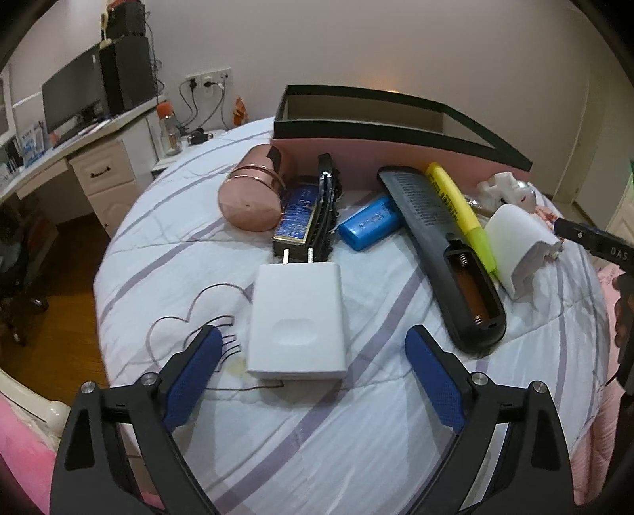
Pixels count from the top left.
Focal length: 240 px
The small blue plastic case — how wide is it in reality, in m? about 0.025m
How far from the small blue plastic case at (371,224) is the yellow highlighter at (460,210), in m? about 0.069m
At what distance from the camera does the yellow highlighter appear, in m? about 0.148m
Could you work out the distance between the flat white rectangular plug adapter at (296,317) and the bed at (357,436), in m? about 0.055m
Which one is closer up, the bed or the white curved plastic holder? the bed
